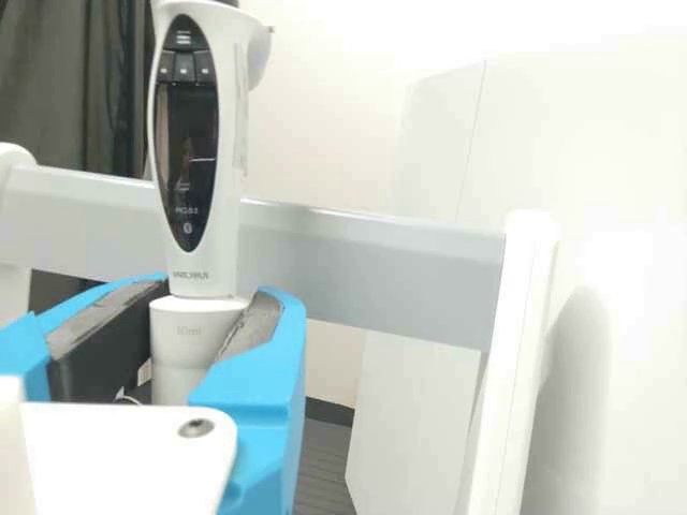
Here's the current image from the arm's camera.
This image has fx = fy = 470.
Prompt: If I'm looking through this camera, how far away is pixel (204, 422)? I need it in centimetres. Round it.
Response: It's 7 centimetres away.

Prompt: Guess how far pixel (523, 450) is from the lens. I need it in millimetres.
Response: About 194 millimetres from the camera.

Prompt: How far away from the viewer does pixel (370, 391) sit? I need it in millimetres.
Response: Approximately 491 millimetres.

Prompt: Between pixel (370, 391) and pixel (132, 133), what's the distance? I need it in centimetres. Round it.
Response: Roughly 83 centimetres in a straight line.

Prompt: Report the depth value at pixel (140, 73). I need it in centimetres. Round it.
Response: Maybe 99 centimetres.

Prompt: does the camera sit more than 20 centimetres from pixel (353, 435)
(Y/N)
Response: Y.

